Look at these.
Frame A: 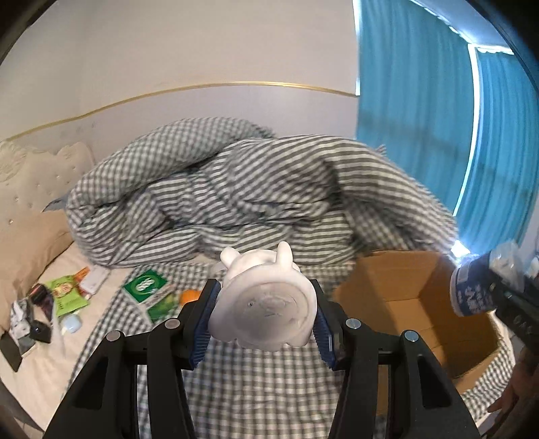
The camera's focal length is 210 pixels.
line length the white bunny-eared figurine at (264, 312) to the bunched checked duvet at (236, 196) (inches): 16.7
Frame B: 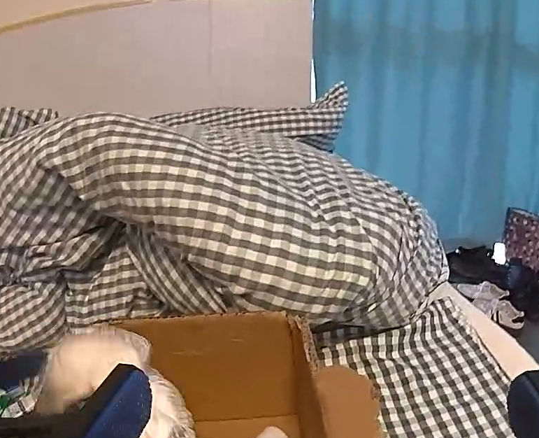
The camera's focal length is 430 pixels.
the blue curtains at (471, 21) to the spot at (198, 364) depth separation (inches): 38.0
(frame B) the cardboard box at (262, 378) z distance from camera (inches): 17.6
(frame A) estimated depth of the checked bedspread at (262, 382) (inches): 11.5
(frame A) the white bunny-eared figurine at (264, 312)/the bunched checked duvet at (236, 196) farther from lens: bunched checked duvet
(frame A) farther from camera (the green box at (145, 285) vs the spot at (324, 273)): spot at (324, 273)
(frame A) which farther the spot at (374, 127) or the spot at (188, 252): spot at (374, 127)
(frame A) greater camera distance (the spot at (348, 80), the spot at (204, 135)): spot at (348, 80)
